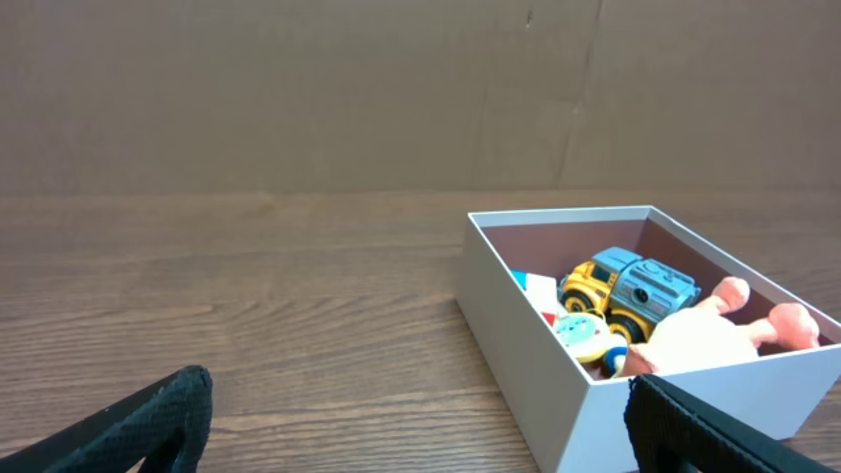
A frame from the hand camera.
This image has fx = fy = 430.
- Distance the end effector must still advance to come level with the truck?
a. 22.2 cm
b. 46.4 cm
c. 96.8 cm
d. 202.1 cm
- a. 22.2 cm
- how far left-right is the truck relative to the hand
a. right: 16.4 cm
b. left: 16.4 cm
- a. right: 16.4 cm
